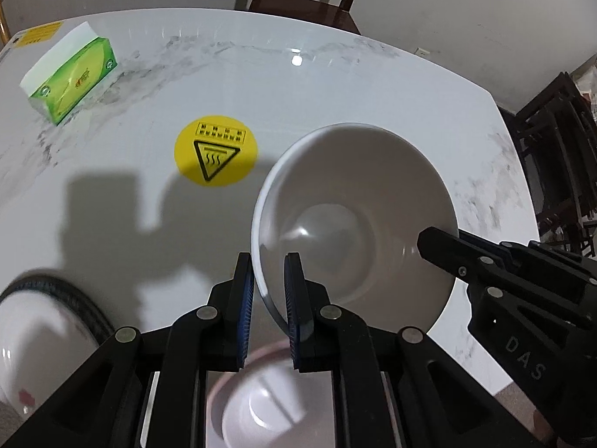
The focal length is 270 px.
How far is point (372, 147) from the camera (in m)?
0.137
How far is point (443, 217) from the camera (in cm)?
13.1
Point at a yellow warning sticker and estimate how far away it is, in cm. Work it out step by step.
Position in the image: (214, 149)
Edges: (174, 150), (257, 150)
Span in the image = 257 - 174 = 83 px
Actual span ≈ 9.8 cm
Distance = focal length * actual span / span in the image = 270 * 9.8 / 83 = 31.9 cm
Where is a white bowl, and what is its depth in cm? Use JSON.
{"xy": [350, 198], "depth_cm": 16.5}
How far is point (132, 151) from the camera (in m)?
0.287
